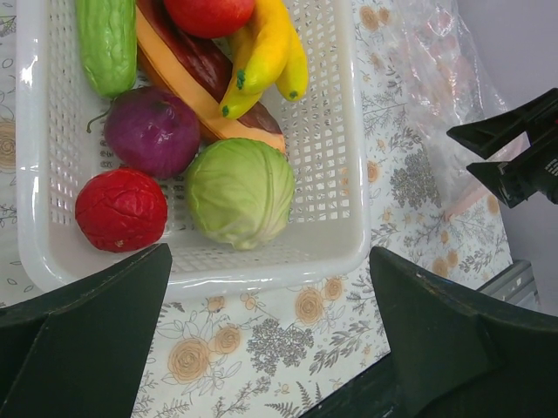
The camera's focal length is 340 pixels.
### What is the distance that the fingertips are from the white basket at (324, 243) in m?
0.182 m, roughly.

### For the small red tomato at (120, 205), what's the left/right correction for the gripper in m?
About 0.104 m left, I think.

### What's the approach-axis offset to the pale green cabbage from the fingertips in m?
Looks like 0.110 m.

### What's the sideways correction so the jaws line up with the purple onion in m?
Around 0.091 m left.

